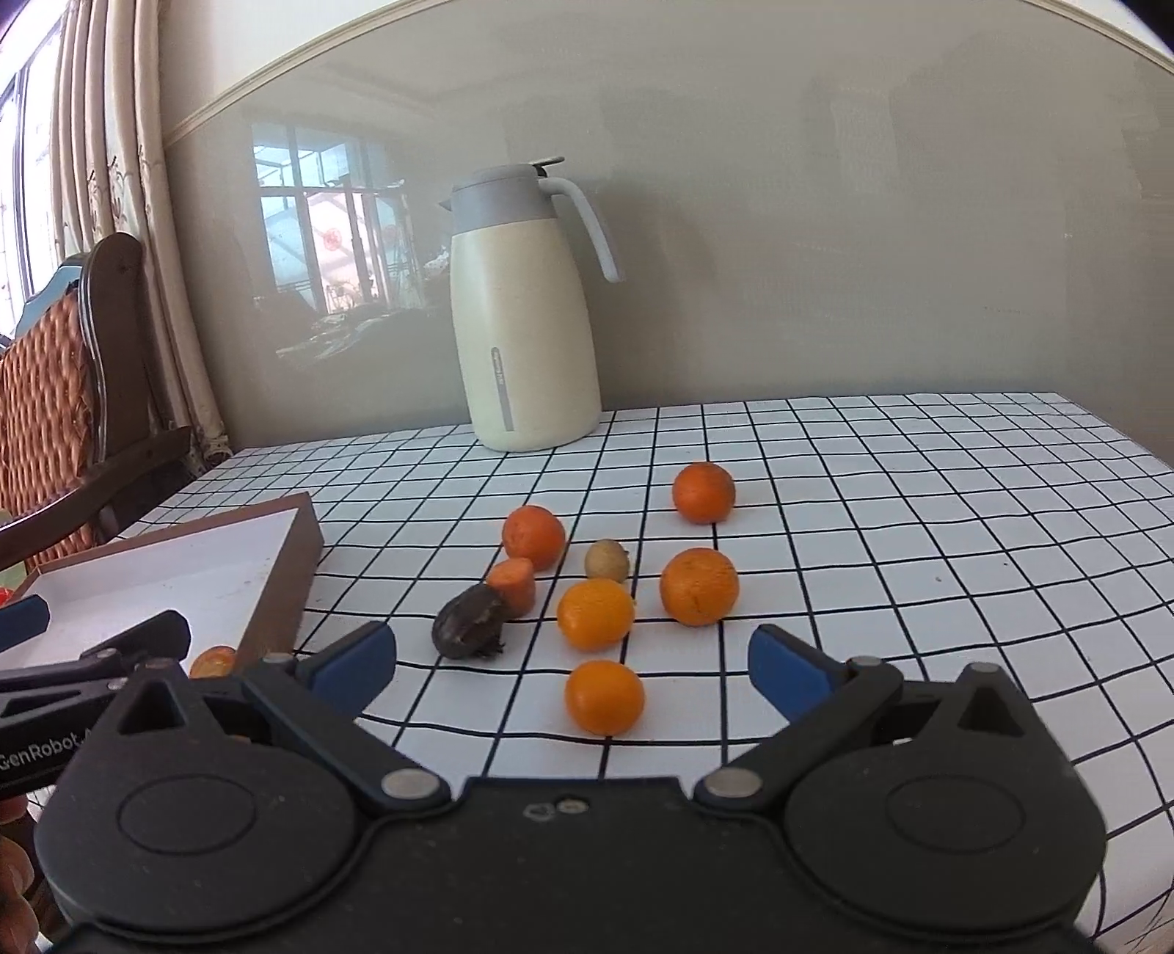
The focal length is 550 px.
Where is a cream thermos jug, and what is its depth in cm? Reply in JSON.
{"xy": [519, 310], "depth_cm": 46.1}
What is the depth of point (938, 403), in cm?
48.2
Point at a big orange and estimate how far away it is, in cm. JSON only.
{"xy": [596, 610], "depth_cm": 24.7}
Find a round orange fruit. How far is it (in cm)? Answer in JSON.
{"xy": [698, 581], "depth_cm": 24.8}
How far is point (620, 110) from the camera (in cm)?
47.6
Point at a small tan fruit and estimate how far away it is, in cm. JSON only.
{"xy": [605, 558], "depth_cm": 29.3}
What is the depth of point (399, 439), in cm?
61.8
